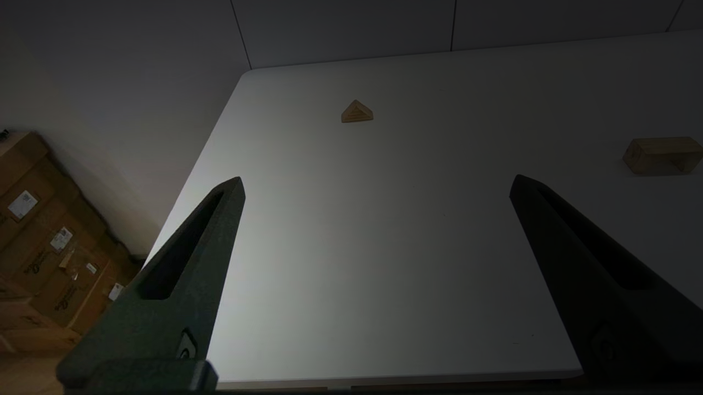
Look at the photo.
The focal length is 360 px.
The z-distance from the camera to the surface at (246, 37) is 67 cm.
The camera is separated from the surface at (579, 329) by 8 cm.
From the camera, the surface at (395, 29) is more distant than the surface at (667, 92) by 14 cm.
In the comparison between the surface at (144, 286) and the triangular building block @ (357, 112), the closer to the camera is the surface at (144, 286).
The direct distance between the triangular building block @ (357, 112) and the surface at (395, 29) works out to 24 cm.
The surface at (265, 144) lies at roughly 51 cm from the camera.
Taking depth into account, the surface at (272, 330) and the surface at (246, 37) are 58 cm apart.
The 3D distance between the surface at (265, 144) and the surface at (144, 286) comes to 46 cm.
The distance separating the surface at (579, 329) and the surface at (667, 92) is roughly 62 cm.
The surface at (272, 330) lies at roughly 31 cm from the camera.
